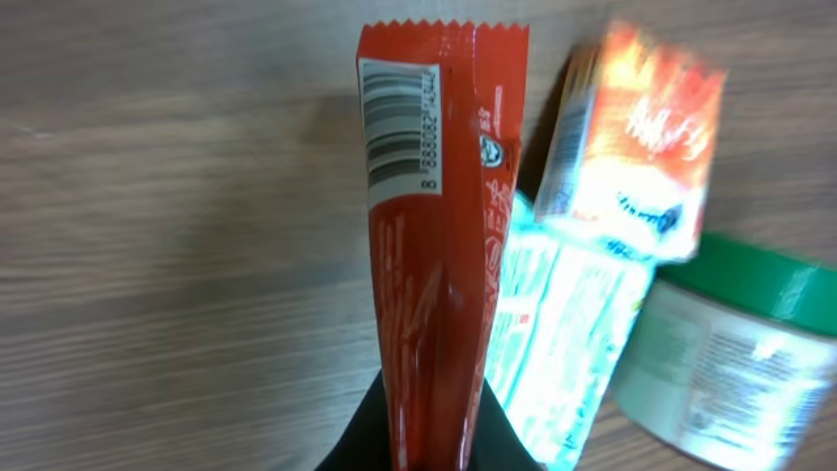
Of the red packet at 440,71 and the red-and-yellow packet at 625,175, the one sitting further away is the red-and-yellow packet.
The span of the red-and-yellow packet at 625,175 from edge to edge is 60mm.
